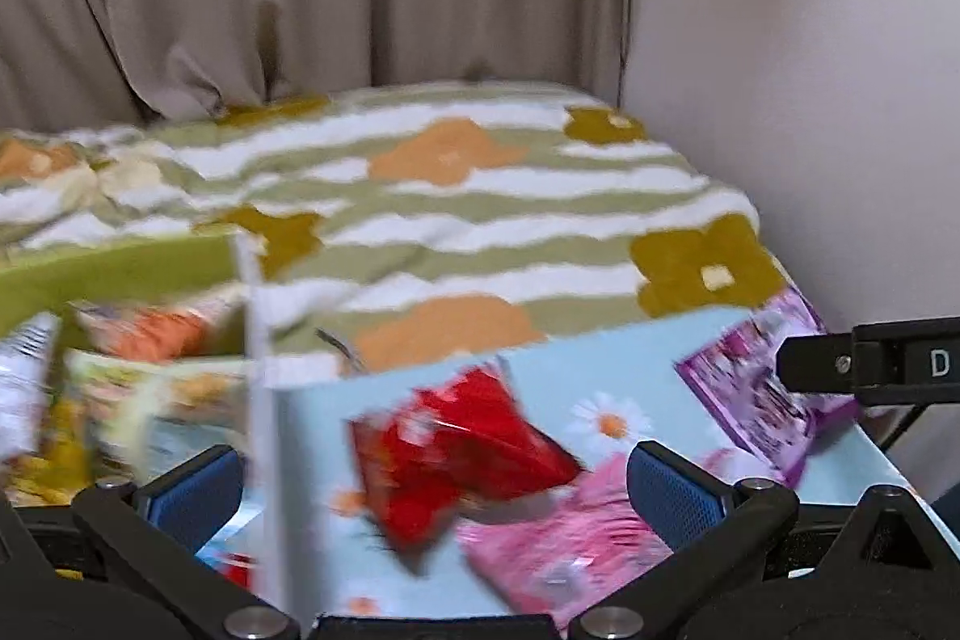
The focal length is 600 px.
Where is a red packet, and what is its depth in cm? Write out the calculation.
Location: (453, 463)
Endpoints: (364, 493), (528, 422)
Span in pixels = √((528 − 364)² + (493 − 422)²) = 179 px
Actual span ≈ 9.8 cm
Distance from the camera = focal length × actual span / span in pixels = 600 × 9.8 / 179 = 32.8 cm
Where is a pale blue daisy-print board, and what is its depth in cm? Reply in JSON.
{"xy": [607, 366], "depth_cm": 45.4}
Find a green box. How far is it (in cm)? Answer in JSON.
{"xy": [65, 277], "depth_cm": 34.8}
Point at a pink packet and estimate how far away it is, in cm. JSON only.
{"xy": [566, 544], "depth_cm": 27.3}
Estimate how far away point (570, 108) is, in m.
1.238
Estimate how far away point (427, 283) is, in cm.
81.8
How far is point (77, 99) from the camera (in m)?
1.219
